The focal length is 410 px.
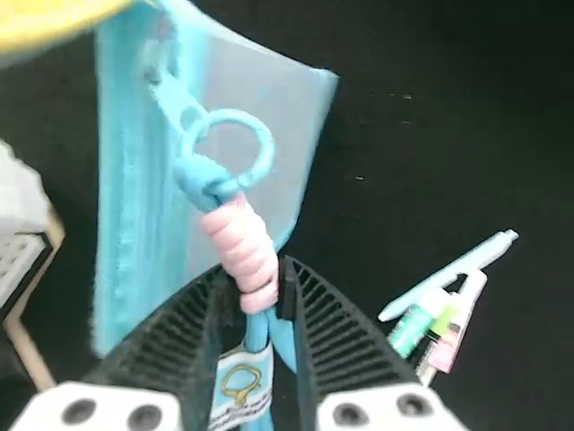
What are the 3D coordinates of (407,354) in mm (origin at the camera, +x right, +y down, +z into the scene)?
(95, 108, 308)

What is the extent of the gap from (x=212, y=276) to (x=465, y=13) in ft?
1.245

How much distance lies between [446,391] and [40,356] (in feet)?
0.993

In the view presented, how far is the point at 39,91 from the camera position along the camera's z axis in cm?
30.0

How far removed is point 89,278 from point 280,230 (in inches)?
5.62

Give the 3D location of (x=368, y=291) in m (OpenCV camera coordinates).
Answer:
(0.069, 0.065, 0.326)

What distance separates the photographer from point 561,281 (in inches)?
14.08

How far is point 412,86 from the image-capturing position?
14.10 inches

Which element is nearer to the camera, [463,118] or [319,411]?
[319,411]

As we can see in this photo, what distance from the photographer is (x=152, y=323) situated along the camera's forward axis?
9.7cm

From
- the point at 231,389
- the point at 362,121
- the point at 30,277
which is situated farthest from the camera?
the point at 362,121

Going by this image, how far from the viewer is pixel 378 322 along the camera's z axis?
32.2 centimetres

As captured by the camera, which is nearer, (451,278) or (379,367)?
(379,367)

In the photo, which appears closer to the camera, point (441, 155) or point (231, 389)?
point (231, 389)

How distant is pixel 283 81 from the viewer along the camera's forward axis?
32.6cm

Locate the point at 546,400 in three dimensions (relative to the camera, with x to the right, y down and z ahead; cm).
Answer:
(22.2, 15.9, 33.9)

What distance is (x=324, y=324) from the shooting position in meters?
0.101

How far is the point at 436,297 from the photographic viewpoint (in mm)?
317

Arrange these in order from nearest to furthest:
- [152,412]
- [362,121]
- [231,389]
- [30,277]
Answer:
[152,412]
[231,389]
[30,277]
[362,121]

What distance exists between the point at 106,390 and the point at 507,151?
383 mm

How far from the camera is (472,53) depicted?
374mm

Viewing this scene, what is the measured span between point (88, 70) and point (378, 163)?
0.784 feet

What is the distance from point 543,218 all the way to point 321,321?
34.3cm
